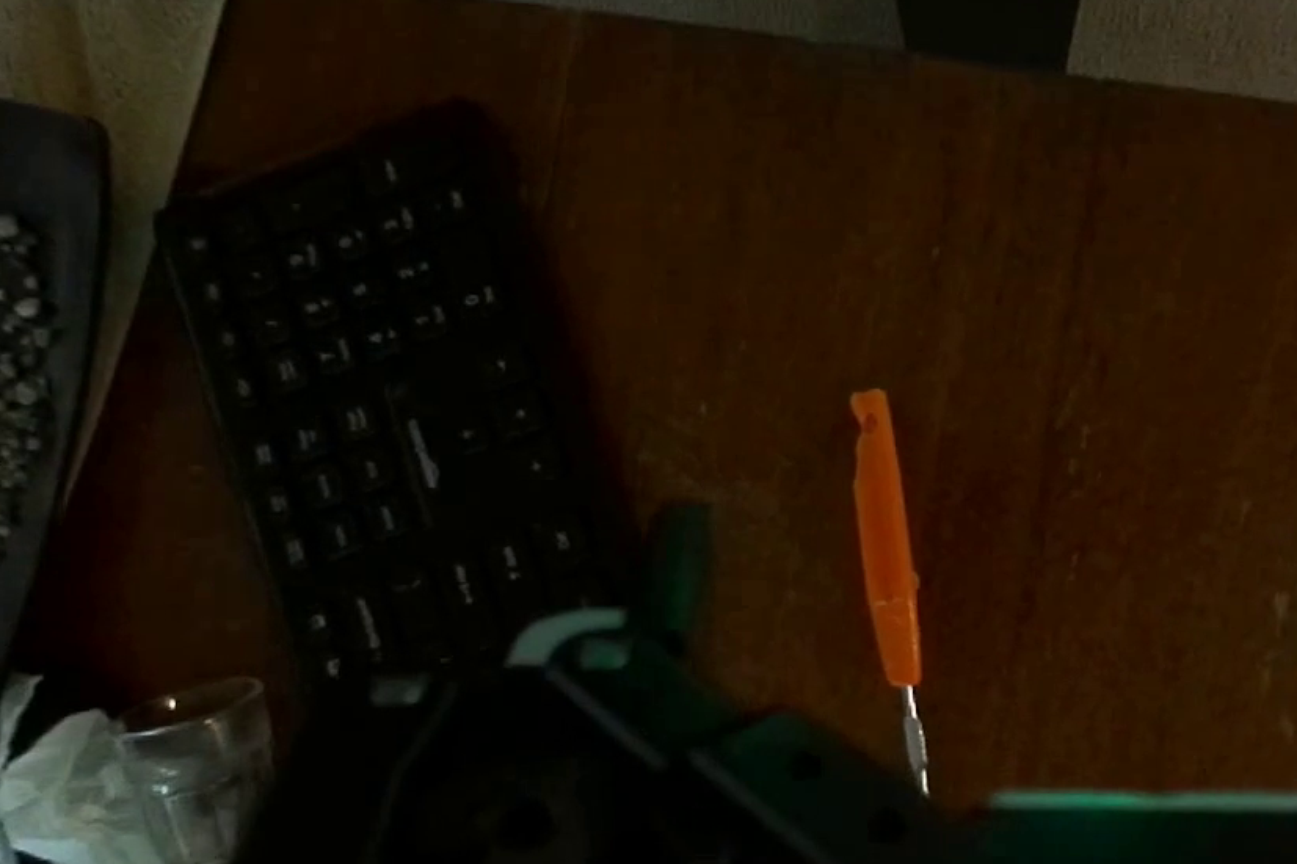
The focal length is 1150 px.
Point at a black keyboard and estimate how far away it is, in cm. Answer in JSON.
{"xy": [356, 265], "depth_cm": 43.0}
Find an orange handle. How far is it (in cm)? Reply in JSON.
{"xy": [879, 477], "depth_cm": 40.4}
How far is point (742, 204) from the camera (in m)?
0.426
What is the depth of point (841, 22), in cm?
117.6
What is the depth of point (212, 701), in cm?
43.0
